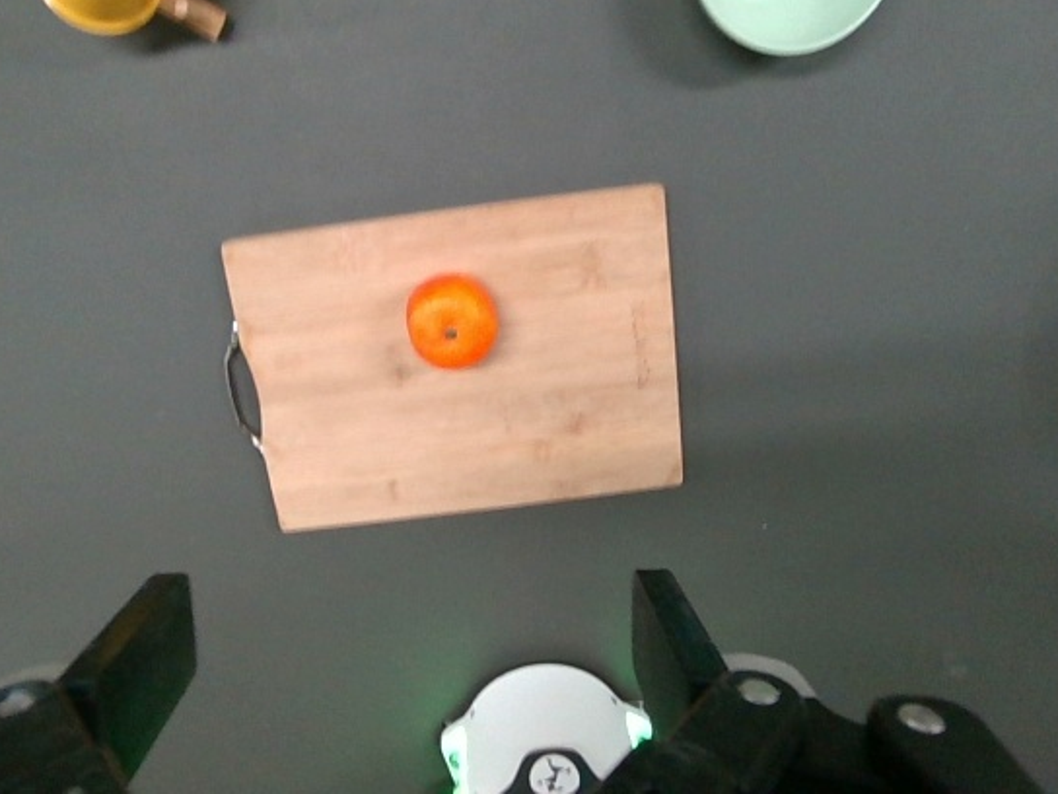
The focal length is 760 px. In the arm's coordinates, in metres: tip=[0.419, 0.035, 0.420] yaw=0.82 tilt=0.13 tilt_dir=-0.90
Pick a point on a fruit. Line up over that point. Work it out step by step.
Fruit: at (450, 308)
Going straight down, the gripper lands at: (457, 313)
Error right in the picture: about -0.005 m
Error up in the picture: about 0.004 m
Picture right, in the arm's axes = (cos(yaw), sin(yaw)) = (cos(0.82), sin(0.82)) = (0.682, 0.731)
Picture up, in the arm's axes = (-sin(yaw), cos(yaw)) = (-0.731, 0.682)
Move = error right * picture right + error up * picture up = -0.005 * (0.682, 0.731) + 0.004 * (-0.731, 0.682) = (-0.006, -0.001) m
Goal = tip + move = (0.419, 0.035) + (-0.006, -0.001) = (0.413, 0.034) m
Length of the move = sqrt((-0.006)^2 + (-0.001)^2) = 0.006 m
Lined up before moving (within 0.02 m)? 0.006 < 0.02, so yes
